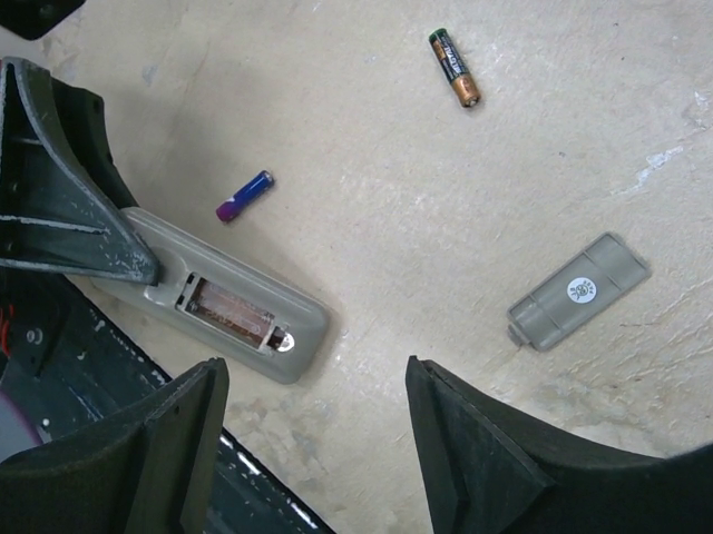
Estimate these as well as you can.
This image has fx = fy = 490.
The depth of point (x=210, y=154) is 32.2 cm.
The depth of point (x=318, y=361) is 27.3 cm.
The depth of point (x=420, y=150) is 25.5 cm.
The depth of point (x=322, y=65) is 28.7 cm.
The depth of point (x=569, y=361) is 21.7 cm.
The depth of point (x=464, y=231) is 24.2 cm.
